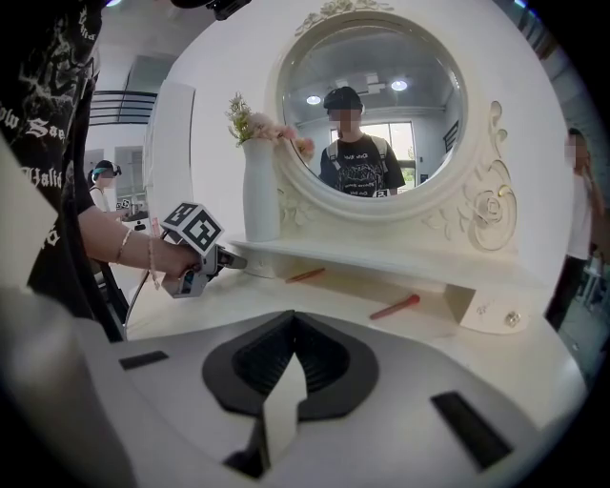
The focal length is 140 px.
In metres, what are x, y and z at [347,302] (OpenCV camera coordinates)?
(0.084, 0.108, 0.246)

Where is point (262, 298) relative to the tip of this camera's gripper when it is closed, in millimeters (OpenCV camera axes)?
(-69, 56, 162)

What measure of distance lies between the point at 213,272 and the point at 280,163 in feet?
0.967

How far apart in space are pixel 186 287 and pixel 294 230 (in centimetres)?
28.5

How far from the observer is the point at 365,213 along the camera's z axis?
27.9 centimetres

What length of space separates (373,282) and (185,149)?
1.214 metres

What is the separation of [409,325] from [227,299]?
0.328 meters

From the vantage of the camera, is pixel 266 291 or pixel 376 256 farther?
pixel 266 291

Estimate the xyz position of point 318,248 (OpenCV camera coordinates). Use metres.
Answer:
(0.035, 0.009, 0.283)

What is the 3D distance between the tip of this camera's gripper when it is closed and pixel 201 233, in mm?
194

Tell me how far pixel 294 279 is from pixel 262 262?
0.280 ft

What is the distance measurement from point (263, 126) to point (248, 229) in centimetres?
23.4

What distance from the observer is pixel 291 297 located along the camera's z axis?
27.0cm

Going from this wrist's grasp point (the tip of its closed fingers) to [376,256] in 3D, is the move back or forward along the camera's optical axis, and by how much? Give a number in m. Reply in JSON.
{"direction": "forward", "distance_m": 0.121}

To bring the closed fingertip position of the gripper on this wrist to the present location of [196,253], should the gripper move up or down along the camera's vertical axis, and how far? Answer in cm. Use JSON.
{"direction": "up", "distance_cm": 3.7}

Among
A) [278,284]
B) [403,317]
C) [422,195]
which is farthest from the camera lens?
[278,284]

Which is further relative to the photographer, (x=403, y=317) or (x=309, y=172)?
(x=309, y=172)

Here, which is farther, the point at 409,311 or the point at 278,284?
the point at 278,284

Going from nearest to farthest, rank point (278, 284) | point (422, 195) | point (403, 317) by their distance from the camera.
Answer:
point (403, 317)
point (422, 195)
point (278, 284)

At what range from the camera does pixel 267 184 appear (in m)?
0.306

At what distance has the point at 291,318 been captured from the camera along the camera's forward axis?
95 millimetres

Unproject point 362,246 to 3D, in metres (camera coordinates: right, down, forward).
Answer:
(0.131, 0.006, 0.293)

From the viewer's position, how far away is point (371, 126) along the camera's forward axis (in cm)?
262.7

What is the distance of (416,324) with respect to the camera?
6.77 inches

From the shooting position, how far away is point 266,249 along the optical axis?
0.290m

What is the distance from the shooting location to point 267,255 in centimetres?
31.9

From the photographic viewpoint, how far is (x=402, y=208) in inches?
9.46
